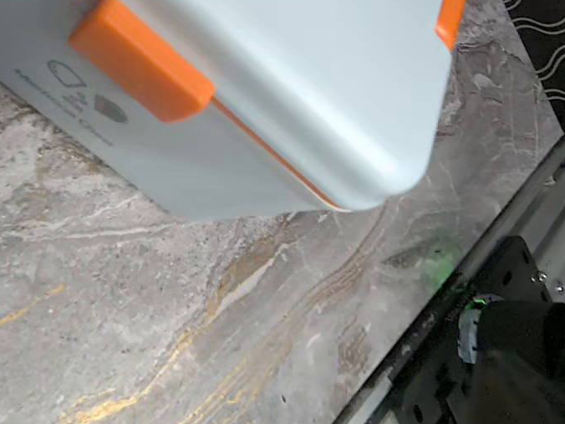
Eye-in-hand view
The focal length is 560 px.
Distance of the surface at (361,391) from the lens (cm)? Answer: 40.1 centimeters
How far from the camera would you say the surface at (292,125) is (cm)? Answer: 18.4 centimeters
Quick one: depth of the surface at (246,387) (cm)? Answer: 34.0 centimeters
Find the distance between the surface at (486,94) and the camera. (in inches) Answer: 21.3 inches
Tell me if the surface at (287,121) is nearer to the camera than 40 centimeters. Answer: yes
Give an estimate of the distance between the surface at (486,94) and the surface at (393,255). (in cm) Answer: 20.3 centimeters
